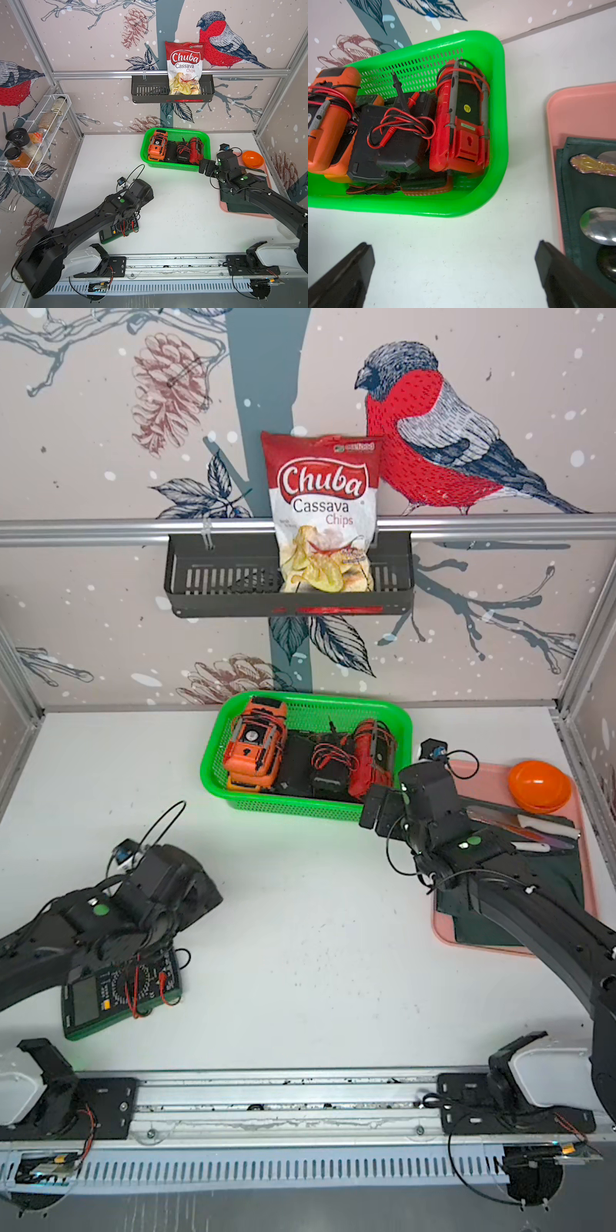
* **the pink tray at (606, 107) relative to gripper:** 23cm right, 3cm up, 20cm forward
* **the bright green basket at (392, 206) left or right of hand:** left
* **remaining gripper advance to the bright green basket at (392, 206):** 9cm
